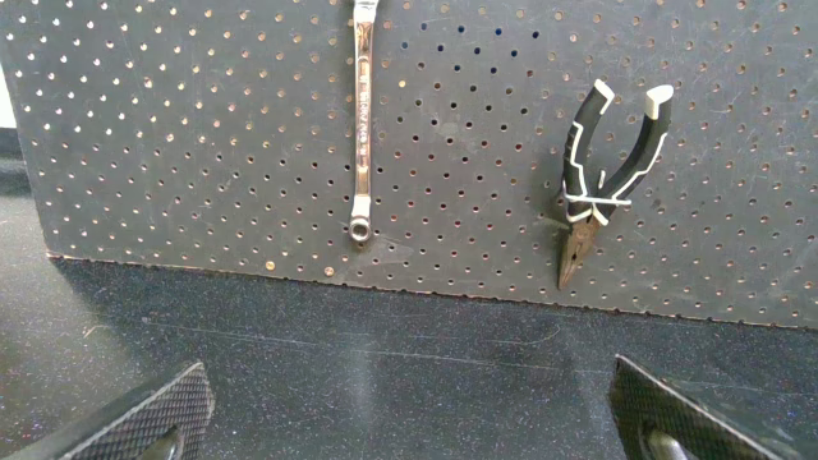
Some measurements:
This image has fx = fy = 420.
**Horizontal and vertical move so the jaws point at the pegboard at pixel <183, 96>? (in cm) Return JSON. Count right and down as positive.**
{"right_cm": -18.4, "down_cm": -2.5}

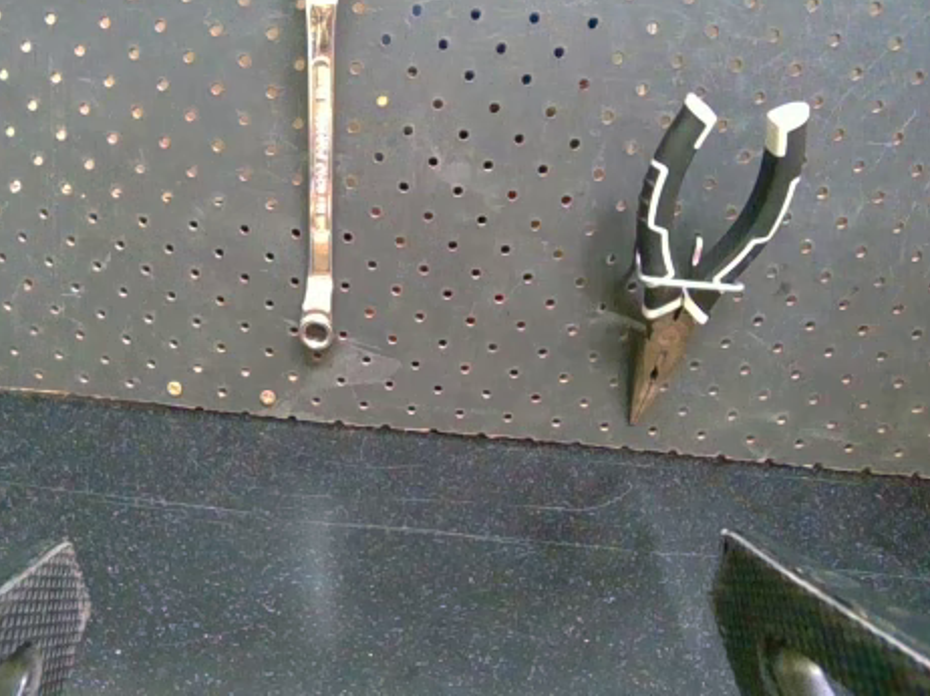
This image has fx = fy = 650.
**Horizontal and vertical move so the jaws point at the pegboard at pixel <37, 125>? (in cm) Return JSON. Positive means right and down.**
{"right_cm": -18.5, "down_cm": -2.4}

